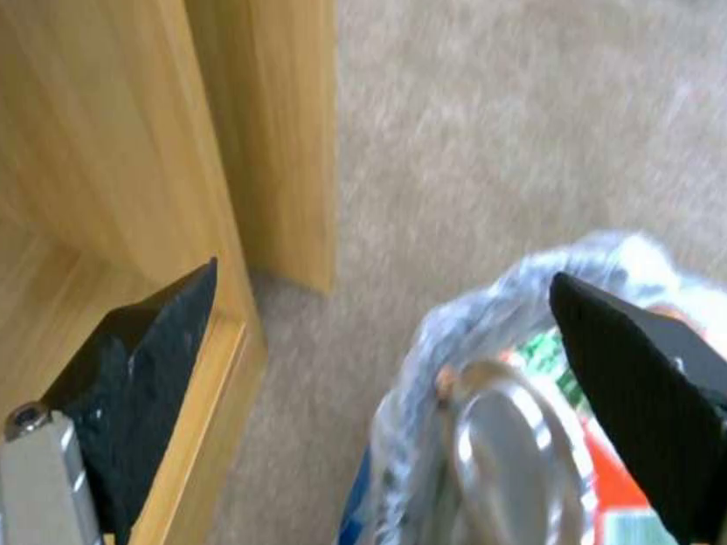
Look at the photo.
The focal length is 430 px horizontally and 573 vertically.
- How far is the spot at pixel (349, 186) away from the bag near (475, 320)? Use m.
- 0.414 m.
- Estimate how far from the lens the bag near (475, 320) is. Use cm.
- 20.6 cm.
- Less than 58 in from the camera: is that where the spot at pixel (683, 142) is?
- Yes.
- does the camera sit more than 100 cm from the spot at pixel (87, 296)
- No.
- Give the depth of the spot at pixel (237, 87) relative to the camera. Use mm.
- 359 mm.
